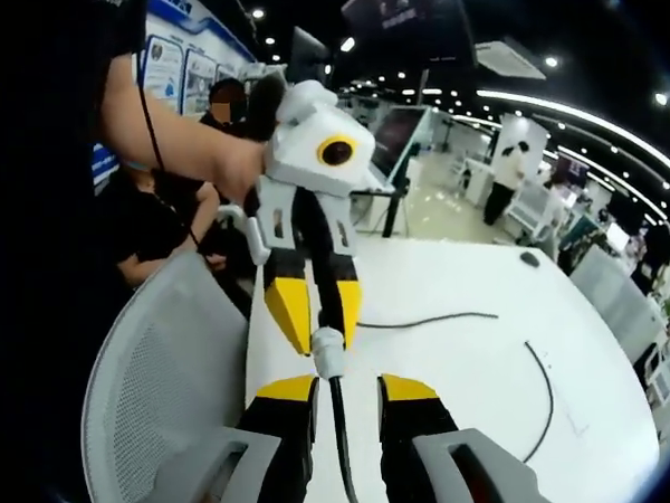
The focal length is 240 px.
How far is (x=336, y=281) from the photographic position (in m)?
0.15

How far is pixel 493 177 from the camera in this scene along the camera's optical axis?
3255 mm

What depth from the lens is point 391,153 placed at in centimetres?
60.3

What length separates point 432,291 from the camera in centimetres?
50.2

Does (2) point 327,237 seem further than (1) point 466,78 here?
No

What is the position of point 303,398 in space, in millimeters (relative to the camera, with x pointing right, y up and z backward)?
(-12, -56, -77)

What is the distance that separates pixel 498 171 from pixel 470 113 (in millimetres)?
3211

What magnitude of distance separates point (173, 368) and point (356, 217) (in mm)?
2290

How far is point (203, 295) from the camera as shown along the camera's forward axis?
0.30 metres

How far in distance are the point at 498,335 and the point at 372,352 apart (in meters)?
0.30

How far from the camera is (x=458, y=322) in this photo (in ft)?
1.40

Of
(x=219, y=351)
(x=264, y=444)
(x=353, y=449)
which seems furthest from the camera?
(x=219, y=351)

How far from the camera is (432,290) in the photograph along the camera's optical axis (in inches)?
19.97

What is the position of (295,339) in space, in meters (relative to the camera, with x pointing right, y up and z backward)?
(-0.023, -0.050, -0.127)

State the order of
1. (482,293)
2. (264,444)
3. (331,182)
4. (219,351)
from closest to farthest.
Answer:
(264,444) < (331,182) < (219,351) < (482,293)

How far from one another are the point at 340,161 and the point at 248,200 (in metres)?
0.07

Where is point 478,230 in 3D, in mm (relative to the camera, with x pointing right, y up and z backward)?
(2032, 315, -2911)

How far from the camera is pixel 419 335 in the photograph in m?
0.39

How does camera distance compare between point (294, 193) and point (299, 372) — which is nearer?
point (294, 193)

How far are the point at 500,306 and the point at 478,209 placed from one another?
3.96m

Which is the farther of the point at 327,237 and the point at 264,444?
the point at 327,237

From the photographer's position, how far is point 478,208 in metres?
3.66

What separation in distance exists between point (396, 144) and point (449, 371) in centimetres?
55.3
